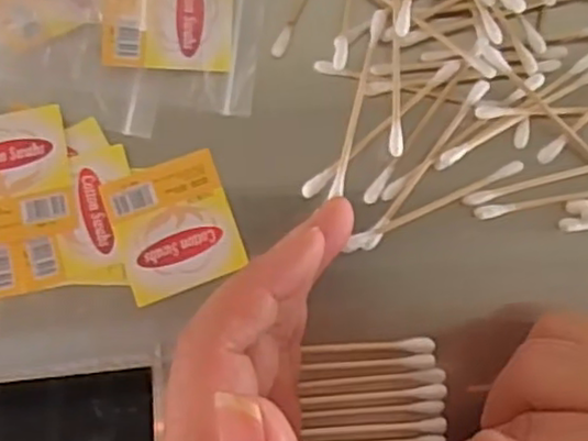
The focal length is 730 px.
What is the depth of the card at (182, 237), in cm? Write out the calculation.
Endpoints: (149, 167), (193, 288)
Real span ≈ 4.4 cm
Span in pixels = √((193 - 149)² + (288 - 167)²) = 129 px
Depth = focal length · real span / span in pixels = 730 · 4.4 / 129 = 24.9 cm
